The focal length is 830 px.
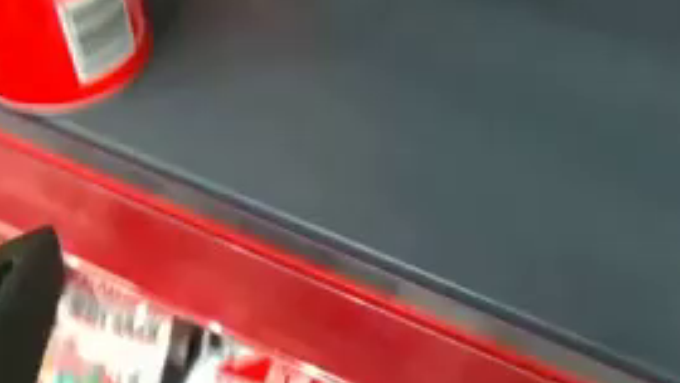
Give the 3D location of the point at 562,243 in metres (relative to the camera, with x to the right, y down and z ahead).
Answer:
(0.072, 0.017, 0.270)

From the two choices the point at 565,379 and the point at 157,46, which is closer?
the point at 565,379

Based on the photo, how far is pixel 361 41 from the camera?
0.32m

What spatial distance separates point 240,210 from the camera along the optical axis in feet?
0.88

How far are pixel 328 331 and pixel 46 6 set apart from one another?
0.13 metres

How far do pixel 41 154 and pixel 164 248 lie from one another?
5.5 centimetres

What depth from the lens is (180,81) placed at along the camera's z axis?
0.30 metres

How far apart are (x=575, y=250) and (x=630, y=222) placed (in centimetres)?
2.4

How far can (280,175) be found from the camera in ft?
0.92

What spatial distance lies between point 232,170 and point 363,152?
45 mm

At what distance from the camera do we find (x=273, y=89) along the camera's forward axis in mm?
305

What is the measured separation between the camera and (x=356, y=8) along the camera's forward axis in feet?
1.10

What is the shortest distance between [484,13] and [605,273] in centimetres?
12.2

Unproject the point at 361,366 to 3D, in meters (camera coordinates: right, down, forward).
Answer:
(0.007, 0.058, 0.269)

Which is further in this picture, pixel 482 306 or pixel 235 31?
pixel 235 31

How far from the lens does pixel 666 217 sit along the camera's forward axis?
0.28 metres

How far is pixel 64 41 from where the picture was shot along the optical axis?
270 millimetres

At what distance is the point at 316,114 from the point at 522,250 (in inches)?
3.44

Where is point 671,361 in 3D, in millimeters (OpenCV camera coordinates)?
(98, 51, 244)

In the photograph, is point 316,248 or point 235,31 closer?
point 316,248

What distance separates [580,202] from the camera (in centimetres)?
28.1
